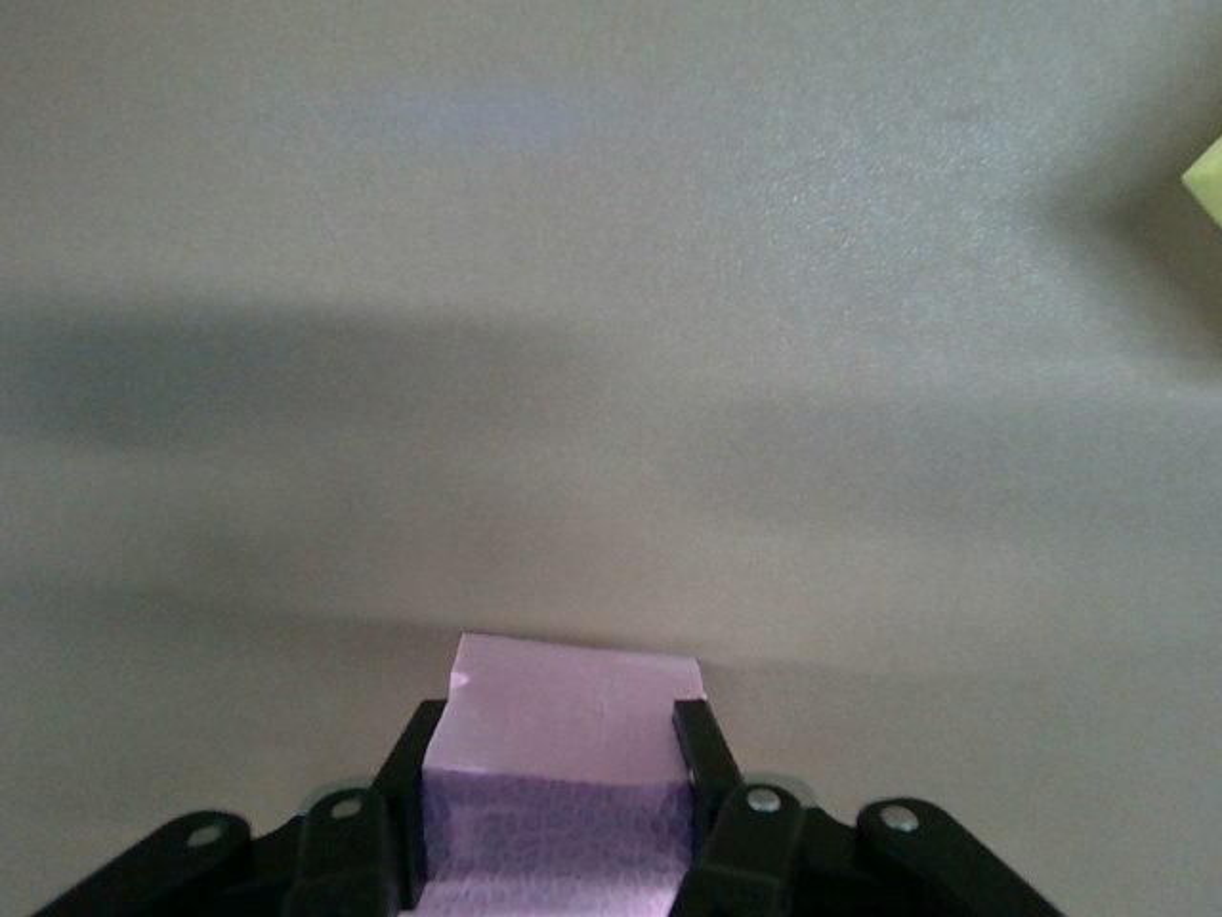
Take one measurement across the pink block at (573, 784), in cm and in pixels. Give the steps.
Actual span ≈ 4.6 cm
Edge pixels: (423, 773), (690, 793)
Span in pixels = √((690 - 423)² + (793 - 773)²) = 268 px
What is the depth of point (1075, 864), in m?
0.196
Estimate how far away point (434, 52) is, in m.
0.153
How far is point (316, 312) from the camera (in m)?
0.166
